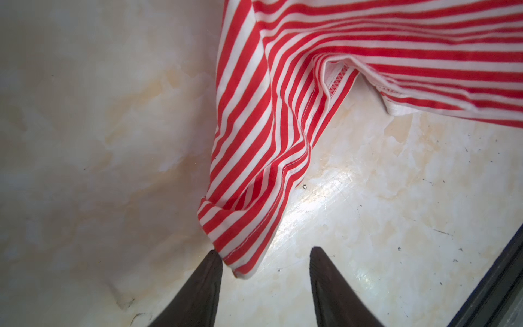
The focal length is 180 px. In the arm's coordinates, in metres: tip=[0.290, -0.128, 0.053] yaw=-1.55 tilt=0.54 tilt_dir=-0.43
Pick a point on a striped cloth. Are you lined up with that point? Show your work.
Striped cloth: pixel (438, 52)
Going straight down, the gripper lands at: (261, 264)
Gap right in the image ≈ 0.090 m
Gap up in the image ≈ 0.102 m
Image right, in the arm's axes = (cos(yaw), sin(yaw)) = (cos(-1.55), sin(-1.55)) = (0.021, -1.000)
Image up, in the arm's axes = (-sin(yaw), cos(yaw)) = (1.000, 0.021)
Move = gap right · image right + gap up · image up = 0.090 · (0.021, -1.000) + 0.102 · (1.000, 0.021) = (0.104, -0.088) m
Target = tip + move = (0.290, -0.128) + (0.104, -0.088) = (0.394, -0.216) m
Length of the move = √(0.104² + (-0.088)²) = 0.136 m
Lined up (within 0.02 m)? 0.136 ≥ 0.02, so no
